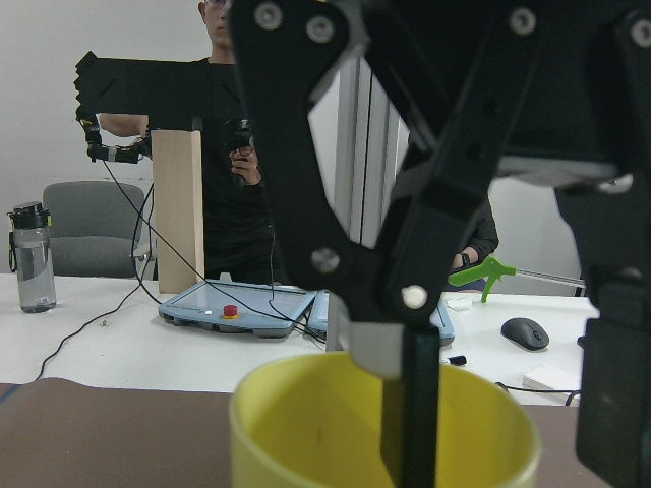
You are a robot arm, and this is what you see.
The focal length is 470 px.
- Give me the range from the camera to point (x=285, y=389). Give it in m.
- About 0.138 m from the camera.
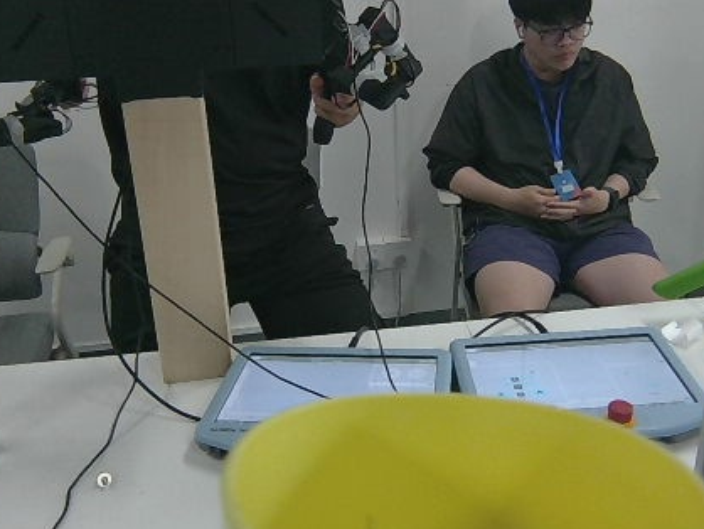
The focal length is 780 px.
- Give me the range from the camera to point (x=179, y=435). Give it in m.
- About 0.998 m from the camera.
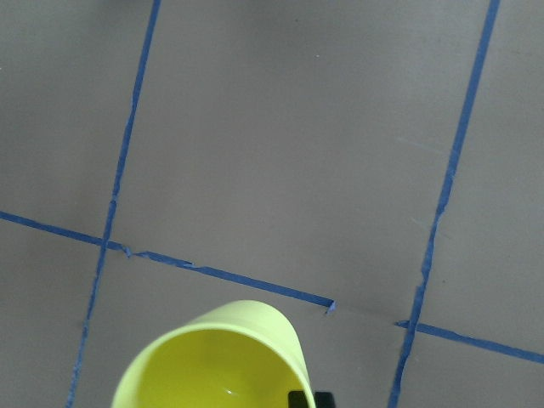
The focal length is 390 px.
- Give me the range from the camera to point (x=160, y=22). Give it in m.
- About 0.510 m from the camera.
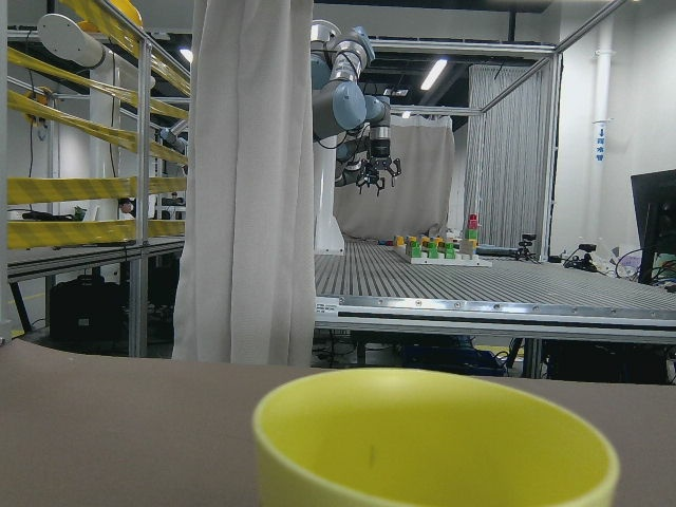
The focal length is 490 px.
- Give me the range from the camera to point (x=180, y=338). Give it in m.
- About 1.006 m from the camera.
